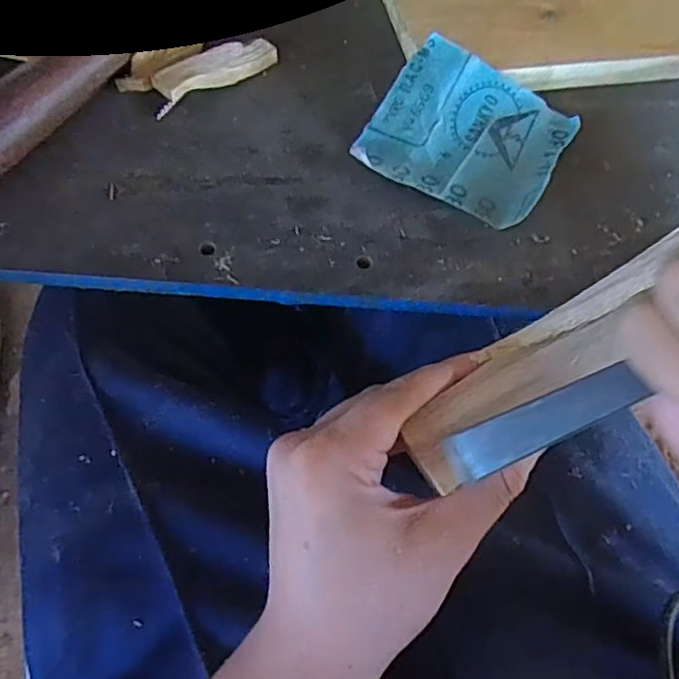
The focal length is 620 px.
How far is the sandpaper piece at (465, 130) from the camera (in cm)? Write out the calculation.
Edges: (387, 92), (546, 186)
Real size ≈ 9.2 cm
Size in the image = √((546 - 387)² + (186 - 92)²) = 185 px
Distance = focal length × real size / size in the image = 620 × 9.2 / 185 = 30.8 cm
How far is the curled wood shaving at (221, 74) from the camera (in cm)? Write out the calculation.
Edges: (160, 94), (271, 43)
Real size ≈ 6.3 cm
Size in the image = √((271 - 160)² + (94 - 43)²) = 122 px
Distance = focal length × real size / size in the image = 620 × 6.3 / 122 = 32.0 cm
